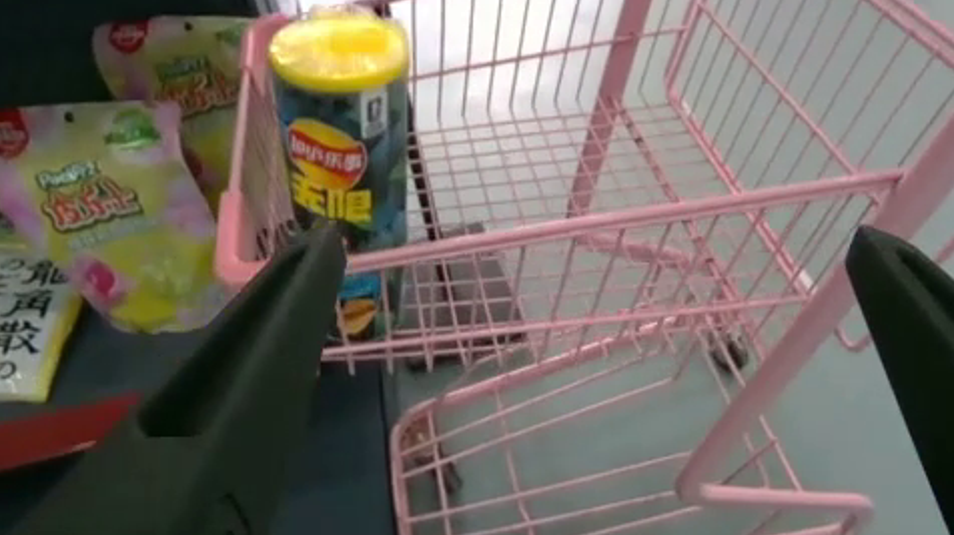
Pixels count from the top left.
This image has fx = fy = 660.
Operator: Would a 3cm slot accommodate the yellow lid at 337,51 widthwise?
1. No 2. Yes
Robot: 1. No
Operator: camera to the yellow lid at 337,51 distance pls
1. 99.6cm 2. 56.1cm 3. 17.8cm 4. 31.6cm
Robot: 4. 31.6cm
